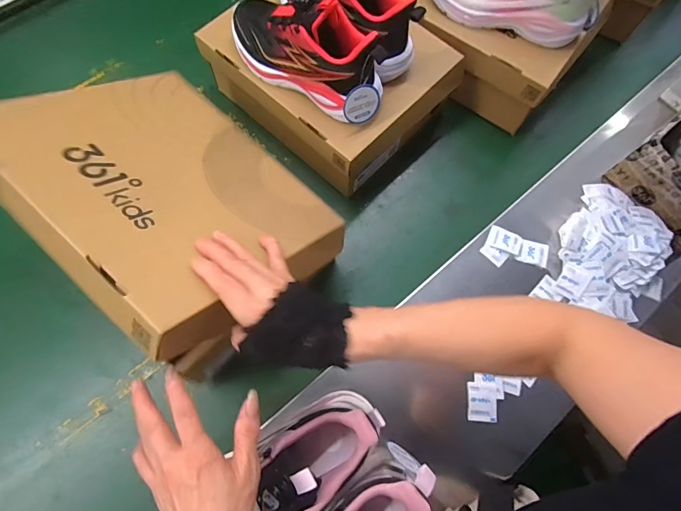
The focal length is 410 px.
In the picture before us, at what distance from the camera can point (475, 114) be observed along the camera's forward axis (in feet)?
2.199

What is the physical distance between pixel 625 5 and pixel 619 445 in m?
0.777

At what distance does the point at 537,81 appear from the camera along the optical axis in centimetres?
56.5

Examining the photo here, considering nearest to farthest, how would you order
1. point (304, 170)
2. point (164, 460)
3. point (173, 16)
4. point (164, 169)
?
point (164, 460) < point (164, 169) < point (304, 170) < point (173, 16)

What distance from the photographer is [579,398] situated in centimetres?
27.5

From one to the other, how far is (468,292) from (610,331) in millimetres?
262

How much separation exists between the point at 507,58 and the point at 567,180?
299 millimetres

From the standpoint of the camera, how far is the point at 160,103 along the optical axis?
488 mm

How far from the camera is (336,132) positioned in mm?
527

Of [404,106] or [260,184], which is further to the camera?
[404,106]

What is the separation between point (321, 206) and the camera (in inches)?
18.50

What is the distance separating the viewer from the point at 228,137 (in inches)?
19.41

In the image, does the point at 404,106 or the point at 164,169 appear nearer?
the point at 164,169

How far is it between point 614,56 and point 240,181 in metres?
0.725

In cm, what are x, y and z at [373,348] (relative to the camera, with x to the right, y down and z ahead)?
(2.7, 7.6, 33.3)

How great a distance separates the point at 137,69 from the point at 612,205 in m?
0.785

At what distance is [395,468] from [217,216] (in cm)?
32.8

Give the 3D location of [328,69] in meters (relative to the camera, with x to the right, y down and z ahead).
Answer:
(-0.014, -0.216, 0.470)

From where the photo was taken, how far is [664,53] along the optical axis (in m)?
0.727

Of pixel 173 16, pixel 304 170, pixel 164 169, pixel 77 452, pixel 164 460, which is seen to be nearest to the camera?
pixel 164 460

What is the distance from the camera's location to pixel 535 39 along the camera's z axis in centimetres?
57.8

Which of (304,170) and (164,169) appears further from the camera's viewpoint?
(304,170)

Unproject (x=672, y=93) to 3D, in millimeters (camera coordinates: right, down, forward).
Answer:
(545, -266, 664)
